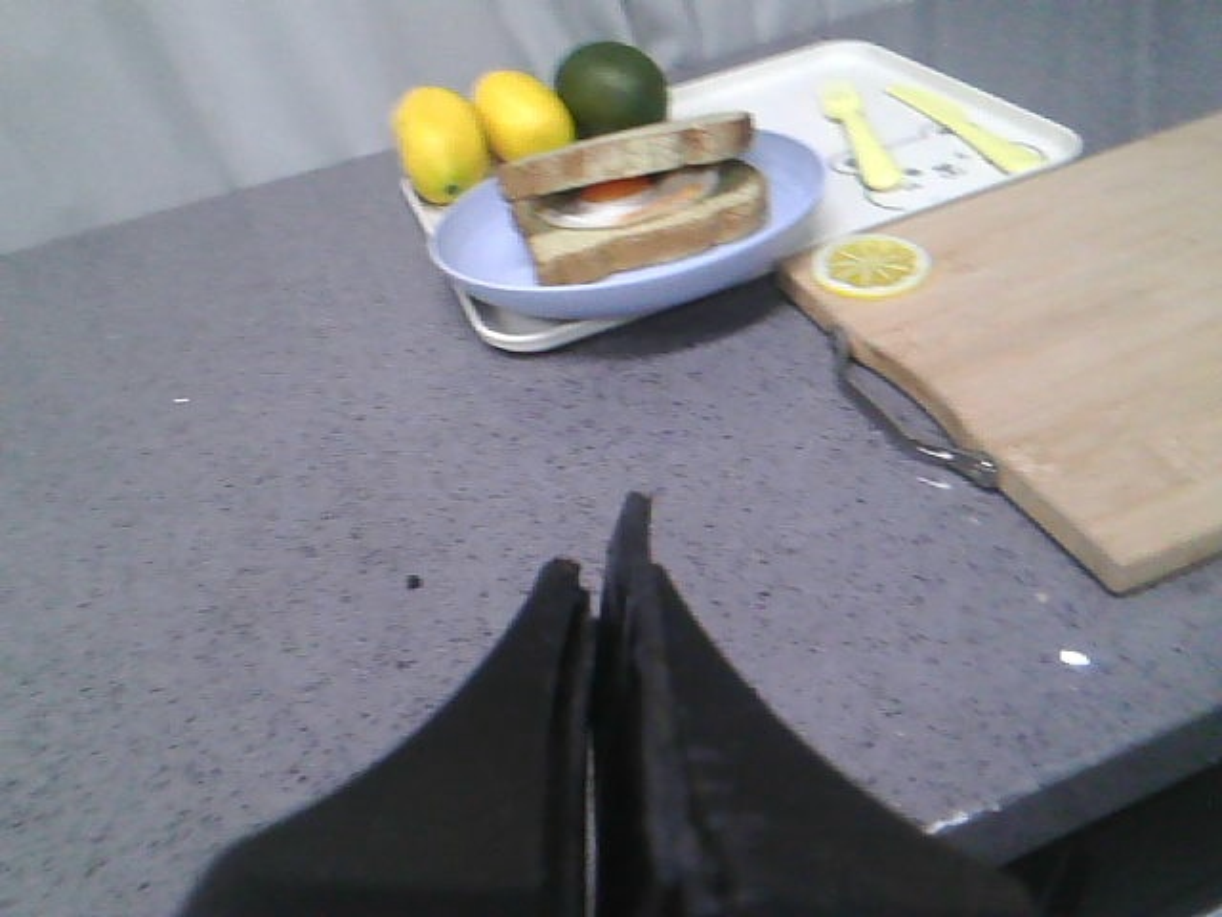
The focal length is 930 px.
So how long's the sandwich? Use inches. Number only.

5.6

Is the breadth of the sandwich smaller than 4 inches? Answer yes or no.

yes

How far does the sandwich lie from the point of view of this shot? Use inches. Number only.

20.1

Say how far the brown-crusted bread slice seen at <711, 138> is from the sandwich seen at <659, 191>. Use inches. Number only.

1.6

